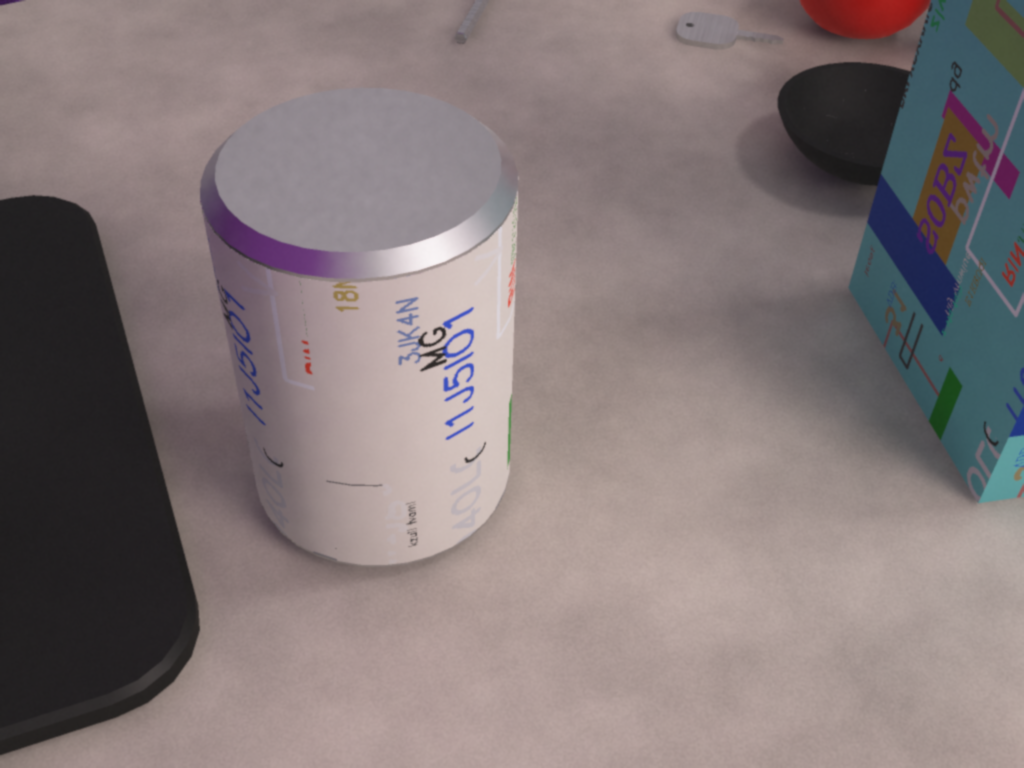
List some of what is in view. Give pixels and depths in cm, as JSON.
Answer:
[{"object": "can", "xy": [369, 317], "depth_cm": 26.3}]

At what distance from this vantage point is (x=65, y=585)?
0.313 m

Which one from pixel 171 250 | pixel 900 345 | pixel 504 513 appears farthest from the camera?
pixel 171 250

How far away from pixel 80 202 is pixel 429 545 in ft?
0.707

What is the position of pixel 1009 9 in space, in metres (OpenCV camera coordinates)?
(0.128, -0.096, 0.308)

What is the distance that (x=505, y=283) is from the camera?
0.939 feet

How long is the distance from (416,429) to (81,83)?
0.983ft

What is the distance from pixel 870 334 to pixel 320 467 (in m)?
0.202

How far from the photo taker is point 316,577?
12.95 inches

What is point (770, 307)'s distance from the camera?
1.355 ft

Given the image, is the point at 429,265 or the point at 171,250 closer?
the point at 429,265

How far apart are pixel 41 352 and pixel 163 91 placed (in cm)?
17.0

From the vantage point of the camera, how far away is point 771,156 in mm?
478

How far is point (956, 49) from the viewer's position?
0.334 m

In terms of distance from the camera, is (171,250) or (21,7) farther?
(21,7)

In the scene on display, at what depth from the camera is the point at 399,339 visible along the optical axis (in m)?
0.269

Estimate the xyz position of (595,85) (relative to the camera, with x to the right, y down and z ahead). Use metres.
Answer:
(0.036, -0.128, 0.513)

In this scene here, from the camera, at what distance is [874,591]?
33.0cm
